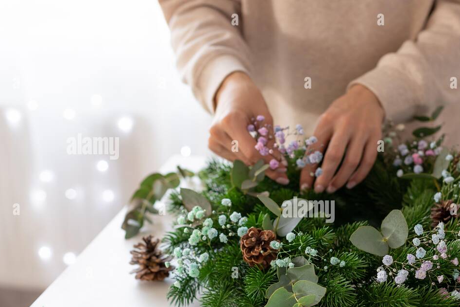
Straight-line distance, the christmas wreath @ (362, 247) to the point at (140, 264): 282 mm.
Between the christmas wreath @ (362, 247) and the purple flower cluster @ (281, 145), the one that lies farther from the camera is the purple flower cluster.
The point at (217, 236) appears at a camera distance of 909 mm.
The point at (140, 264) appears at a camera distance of 969 mm.
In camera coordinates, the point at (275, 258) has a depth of 851 mm.
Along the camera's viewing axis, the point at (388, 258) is 823 mm out.
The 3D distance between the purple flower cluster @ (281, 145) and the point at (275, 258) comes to 209 mm.
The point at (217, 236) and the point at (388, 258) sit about 192 mm from each other.
